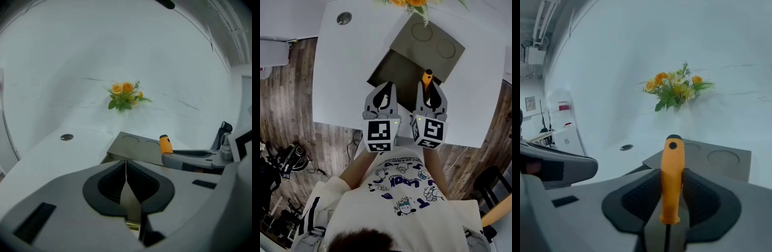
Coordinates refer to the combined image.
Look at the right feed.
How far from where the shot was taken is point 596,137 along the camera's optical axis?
34.62 inches

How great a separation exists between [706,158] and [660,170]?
0.523ft

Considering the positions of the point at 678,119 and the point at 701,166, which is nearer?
the point at 701,166

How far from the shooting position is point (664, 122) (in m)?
0.45

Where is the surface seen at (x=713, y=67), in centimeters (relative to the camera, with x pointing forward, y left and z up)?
(27.2, -23.9, 22.5)

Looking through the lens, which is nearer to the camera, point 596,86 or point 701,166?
point 701,166

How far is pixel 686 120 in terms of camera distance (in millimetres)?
330

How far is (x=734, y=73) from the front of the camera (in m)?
0.23

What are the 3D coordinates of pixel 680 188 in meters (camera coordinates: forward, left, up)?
(0.099, -0.037, -0.074)

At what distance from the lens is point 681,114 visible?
32.8 cm

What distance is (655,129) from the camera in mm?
495

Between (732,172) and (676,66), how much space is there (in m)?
0.41

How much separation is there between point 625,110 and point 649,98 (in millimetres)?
180

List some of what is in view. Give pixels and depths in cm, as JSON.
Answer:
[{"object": "screwdriver", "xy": [671, 178], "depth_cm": 10.1}]

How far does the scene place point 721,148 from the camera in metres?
0.21

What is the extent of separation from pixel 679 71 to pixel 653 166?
29.4cm

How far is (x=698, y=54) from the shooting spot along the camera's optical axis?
0.29 m

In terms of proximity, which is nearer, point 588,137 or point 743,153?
point 743,153
